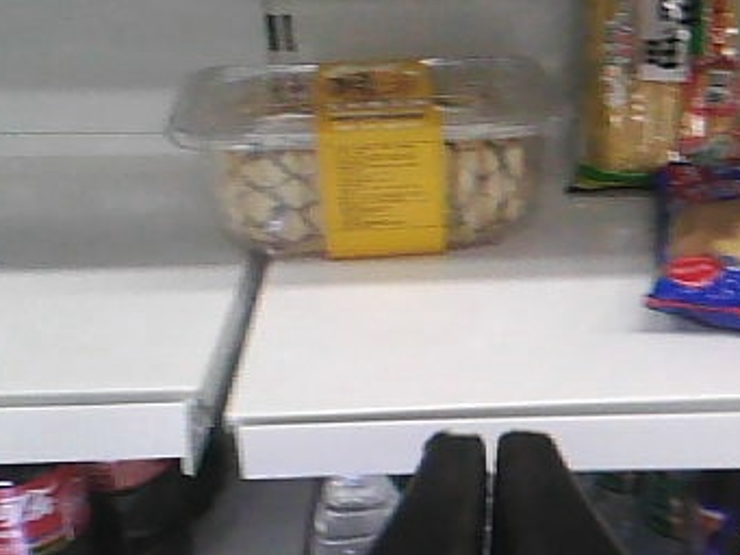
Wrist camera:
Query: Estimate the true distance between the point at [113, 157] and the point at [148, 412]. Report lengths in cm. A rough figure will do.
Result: Roughly 35cm in a straight line.
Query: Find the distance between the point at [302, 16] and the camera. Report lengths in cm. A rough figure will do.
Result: It's roughly 80cm from the lens.
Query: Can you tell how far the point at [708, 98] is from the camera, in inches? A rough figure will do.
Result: Maybe 28in.
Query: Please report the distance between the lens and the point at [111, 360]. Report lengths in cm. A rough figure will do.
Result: The depth is 58cm.
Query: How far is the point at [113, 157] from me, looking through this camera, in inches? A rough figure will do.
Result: That's 33in.
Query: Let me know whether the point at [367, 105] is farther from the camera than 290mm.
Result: yes
